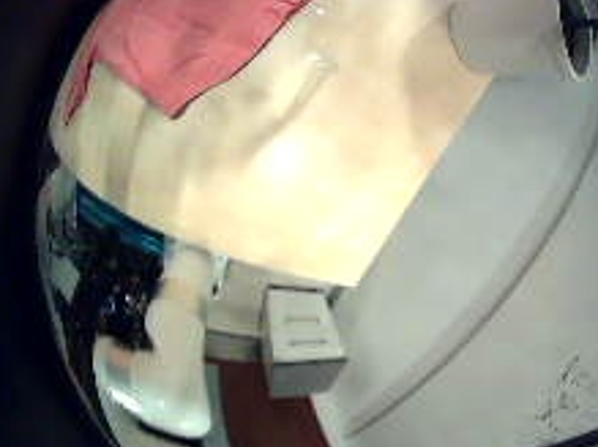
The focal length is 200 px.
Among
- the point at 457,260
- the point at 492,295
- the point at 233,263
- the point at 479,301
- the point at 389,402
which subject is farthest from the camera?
the point at 233,263

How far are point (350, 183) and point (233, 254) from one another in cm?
24.4

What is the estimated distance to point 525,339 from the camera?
29.1 cm

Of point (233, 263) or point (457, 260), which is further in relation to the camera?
point (233, 263)

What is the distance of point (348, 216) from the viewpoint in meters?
0.38

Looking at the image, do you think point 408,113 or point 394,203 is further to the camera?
point 394,203

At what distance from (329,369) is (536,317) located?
1.04 metres

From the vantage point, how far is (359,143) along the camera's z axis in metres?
0.31

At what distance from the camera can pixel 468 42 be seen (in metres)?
0.18

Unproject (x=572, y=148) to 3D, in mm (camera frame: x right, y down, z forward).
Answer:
(836, -269, 219)

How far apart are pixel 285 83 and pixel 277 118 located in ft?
0.17

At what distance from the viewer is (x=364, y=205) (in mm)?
368

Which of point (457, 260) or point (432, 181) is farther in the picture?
point (432, 181)

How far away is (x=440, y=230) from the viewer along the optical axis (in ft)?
2.35

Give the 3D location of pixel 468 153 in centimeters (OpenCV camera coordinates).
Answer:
(70.5, -32.3, 64.9)

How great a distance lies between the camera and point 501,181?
48.4cm

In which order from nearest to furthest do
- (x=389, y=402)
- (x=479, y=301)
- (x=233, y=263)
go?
1. (x=479, y=301)
2. (x=389, y=402)
3. (x=233, y=263)

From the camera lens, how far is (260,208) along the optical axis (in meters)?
0.36

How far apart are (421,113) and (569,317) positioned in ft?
2.27

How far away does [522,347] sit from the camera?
29.1cm

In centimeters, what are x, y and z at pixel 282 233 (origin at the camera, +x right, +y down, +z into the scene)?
(-2.9, 1.6, 38.1)

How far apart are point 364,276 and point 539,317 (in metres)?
0.93

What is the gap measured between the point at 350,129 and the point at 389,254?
855 millimetres
